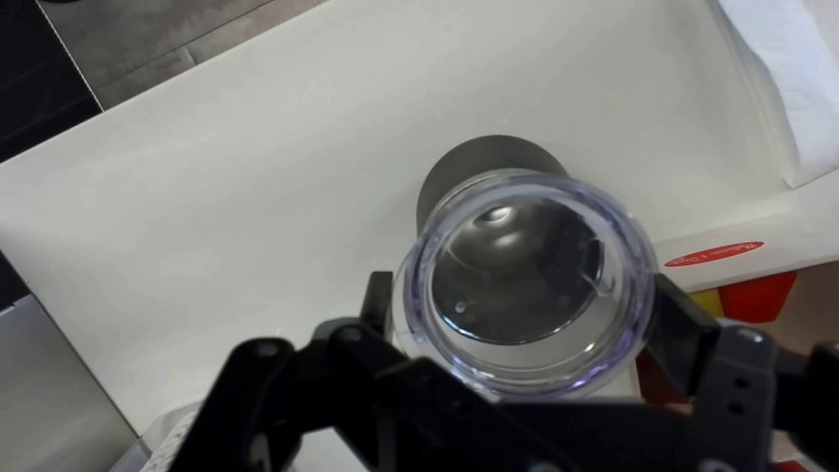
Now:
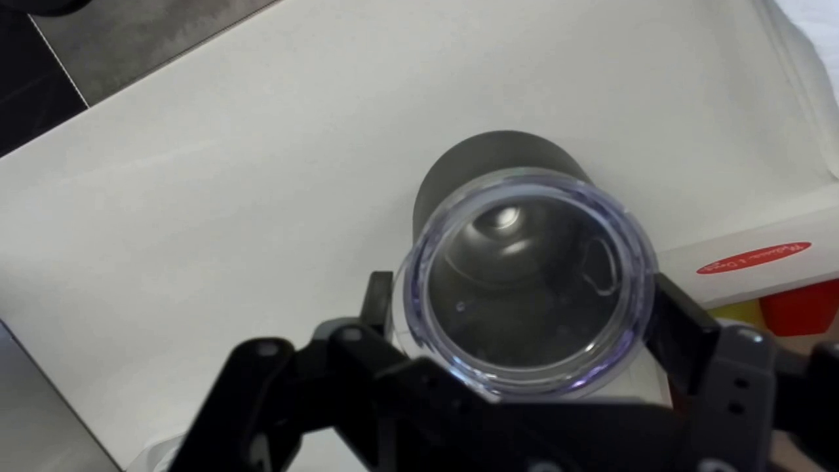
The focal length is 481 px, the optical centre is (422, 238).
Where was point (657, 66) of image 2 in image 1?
[635, 82]
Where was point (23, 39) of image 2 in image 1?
[30, 24]
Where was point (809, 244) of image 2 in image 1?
[762, 243]
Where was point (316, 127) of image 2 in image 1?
[329, 125]
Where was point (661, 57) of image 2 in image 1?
[638, 74]
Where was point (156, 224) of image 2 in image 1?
[179, 208]
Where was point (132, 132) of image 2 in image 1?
[161, 123]
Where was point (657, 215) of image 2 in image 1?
[632, 214]
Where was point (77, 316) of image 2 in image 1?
[102, 291]
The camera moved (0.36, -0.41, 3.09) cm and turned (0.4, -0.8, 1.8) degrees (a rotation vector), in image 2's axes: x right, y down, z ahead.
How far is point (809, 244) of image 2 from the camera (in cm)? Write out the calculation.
In image 1: (762, 243)
Lens distortion: small
Corrected for the turn = (762, 243) rotated by (-0.4, 0.8, -1.8) degrees = (772, 236)
Disparity in x = 772 - 809 = -37 px
Pixels from centre = 772 - 422 = 350 px
Depth = (focal length * move right - pixels from centre * move ahead) / disparity = (481 * 0.36 - 350 * 3.09) / (-37) = (173.16 - 1081.5) / (-37) = -908.34 / (-37) = 24.5 cm
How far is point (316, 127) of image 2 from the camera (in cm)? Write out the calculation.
In image 1: (329, 125)
Lens distortion: small
Corrected for the turn = (329, 125) rotated by (-0.4, 0.8, -1.8) degrees = (333, 132)
Disparity in x = 333 - 316 = 17 px
Pixels from centre = 333 - 422 = -89 px
Depth = (focal length * move right - pixels from centre * move ahead) / disparity = (481 * 0.36 - (-89) * 3.09) / 17 = (173.16 - (-275.01)) / 17 = 448.17 / 17 = 26.4 cm
